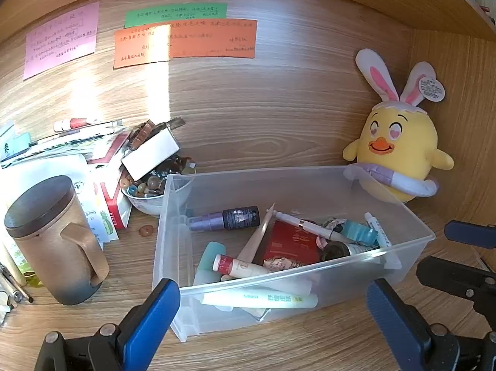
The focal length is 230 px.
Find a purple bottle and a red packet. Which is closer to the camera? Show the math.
Purple bottle: at (241, 218), depth ≈ 27.7 cm
Red packet: at (291, 246), depth ≈ 24.3 cm
Compare the depths: 24.3 < 27.7
Closer: red packet
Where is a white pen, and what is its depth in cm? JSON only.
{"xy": [308, 226], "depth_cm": 27.7}
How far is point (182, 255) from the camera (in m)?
0.235
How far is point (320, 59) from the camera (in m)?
0.315
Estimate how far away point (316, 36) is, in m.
0.287
